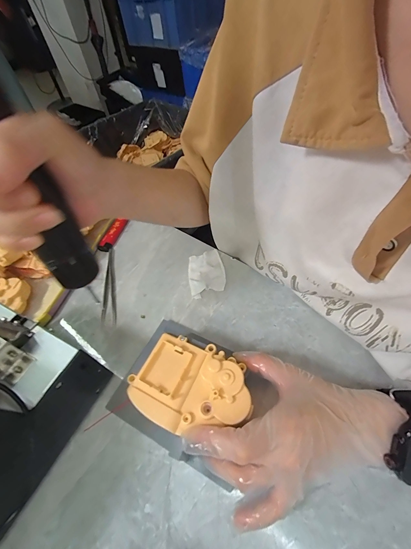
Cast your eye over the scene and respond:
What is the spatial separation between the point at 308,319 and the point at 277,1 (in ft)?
0.916

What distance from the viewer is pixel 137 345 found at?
29.6cm

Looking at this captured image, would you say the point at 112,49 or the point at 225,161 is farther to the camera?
the point at 112,49

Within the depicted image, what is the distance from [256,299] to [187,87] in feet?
5.210

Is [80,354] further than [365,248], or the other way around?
[80,354]

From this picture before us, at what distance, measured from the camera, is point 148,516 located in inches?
8.20

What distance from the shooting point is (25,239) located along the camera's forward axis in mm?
148

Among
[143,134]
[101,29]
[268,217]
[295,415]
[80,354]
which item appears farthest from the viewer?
[101,29]

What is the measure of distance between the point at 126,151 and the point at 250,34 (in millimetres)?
876

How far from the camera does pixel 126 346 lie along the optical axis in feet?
0.973

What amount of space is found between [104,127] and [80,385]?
0.928 m

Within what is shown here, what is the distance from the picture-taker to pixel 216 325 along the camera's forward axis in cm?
30.5

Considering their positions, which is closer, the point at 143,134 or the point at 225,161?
the point at 225,161

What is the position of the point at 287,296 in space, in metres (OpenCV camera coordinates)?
(0.105, 0.028, 0.320)

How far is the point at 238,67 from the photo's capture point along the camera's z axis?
199 mm

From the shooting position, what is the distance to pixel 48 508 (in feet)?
0.709

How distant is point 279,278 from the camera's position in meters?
0.289

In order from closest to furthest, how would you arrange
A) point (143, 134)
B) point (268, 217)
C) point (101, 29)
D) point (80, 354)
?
point (80, 354)
point (268, 217)
point (143, 134)
point (101, 29)

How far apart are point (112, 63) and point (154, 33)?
945 mm

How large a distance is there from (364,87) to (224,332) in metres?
0.244

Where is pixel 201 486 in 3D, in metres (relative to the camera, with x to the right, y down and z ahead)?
(-0.004, 0.184, 0.217)

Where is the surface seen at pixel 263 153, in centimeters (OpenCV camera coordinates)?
(5.1, -10.6, 21.9)

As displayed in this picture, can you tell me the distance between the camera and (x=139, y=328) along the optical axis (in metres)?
0.311
